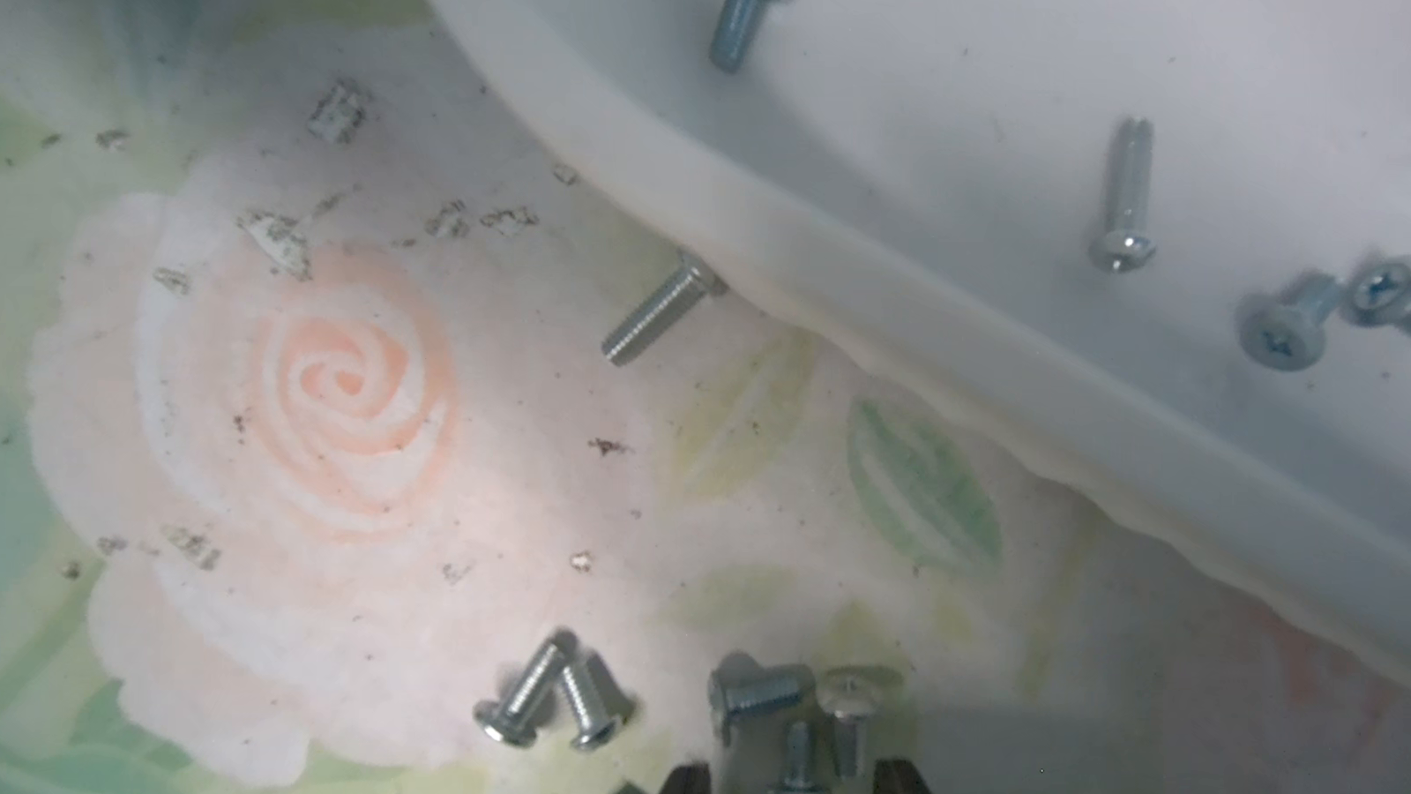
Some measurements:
Q1. how wide the screw located at (1282, 334) is?
A1. 1.1 centimeters.

Q2. Tell me the actual length of the screw located at (1282, 334).
A2. 1.9 centimeters.

Q3. Give the depth of the screw located at (1282, 334) relative to the camera.
Options: 5.9 centimeters | 10.4 centimeters
A3. 10.4 centimeters

